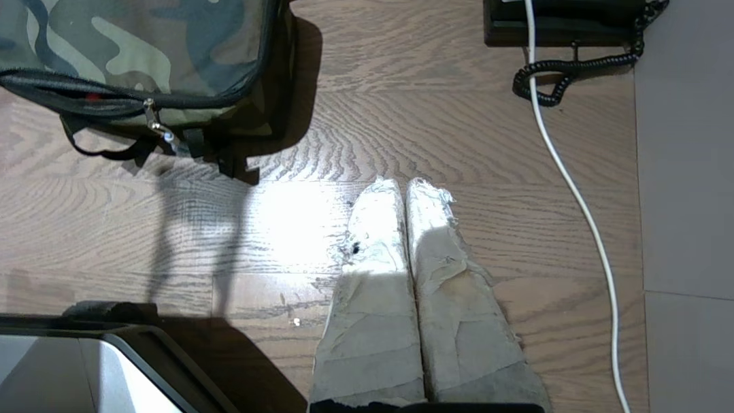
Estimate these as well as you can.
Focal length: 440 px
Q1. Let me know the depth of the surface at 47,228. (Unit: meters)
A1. 0.625

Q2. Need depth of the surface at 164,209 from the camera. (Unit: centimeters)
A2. 62.8

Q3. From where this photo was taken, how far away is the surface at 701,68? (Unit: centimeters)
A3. 50.7

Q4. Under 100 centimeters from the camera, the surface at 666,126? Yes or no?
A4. yes

